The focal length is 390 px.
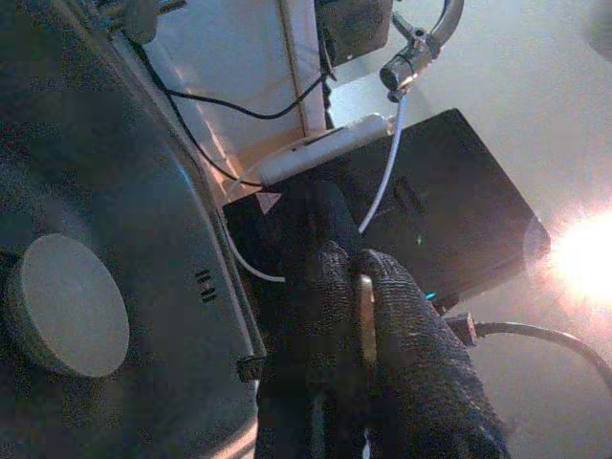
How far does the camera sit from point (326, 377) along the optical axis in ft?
0.202

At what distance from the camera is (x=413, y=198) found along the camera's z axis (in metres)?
0.610

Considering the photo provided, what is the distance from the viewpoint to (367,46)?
0.692 meters

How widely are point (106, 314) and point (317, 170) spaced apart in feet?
1.228

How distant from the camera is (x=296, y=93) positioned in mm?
661

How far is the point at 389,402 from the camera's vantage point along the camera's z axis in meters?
0.060

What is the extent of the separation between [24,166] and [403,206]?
49.7 cm

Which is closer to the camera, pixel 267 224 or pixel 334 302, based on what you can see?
pixel 334 302

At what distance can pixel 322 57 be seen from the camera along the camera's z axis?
59.4cm

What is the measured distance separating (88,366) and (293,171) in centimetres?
38.8

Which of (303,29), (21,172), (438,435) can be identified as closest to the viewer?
(438,435)

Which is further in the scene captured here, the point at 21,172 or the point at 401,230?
the point at 401,230

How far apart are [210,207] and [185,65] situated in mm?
202

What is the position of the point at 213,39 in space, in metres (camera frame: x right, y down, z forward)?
(-0.129, -0.254, 0.515)

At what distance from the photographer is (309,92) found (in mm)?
652

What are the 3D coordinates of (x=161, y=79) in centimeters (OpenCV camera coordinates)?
(-20.4, -20.5, 52.8)

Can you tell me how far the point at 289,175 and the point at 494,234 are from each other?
331 millimetres

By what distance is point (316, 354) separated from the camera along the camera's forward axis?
2.52 inches

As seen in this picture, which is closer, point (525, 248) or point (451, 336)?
point (451, 336)

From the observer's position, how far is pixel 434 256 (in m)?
0.579

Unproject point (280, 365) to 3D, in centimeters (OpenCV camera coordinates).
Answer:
(-0.5, 2.2, 6.4)

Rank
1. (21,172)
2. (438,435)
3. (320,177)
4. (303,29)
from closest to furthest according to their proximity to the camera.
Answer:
(438,435) → (21,172) → (303,29) → (320,177)
